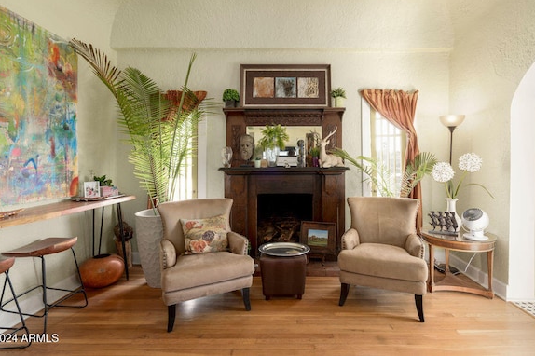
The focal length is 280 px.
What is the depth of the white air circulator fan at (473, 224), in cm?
314.5
